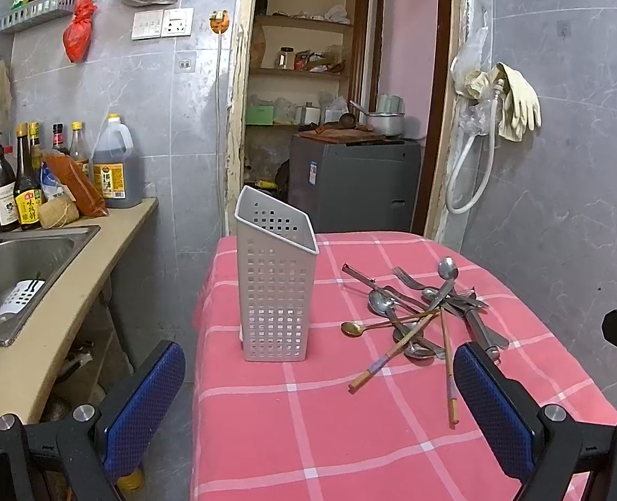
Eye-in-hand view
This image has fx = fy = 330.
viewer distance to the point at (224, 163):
34 inches
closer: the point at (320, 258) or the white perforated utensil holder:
The white perforated utensil holder
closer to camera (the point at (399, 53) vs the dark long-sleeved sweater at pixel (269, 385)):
No dark long-sleeved sweater in view
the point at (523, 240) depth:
33 inches
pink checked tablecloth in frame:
Yes
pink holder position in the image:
No pink holder in this image
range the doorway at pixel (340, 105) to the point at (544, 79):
59 inches
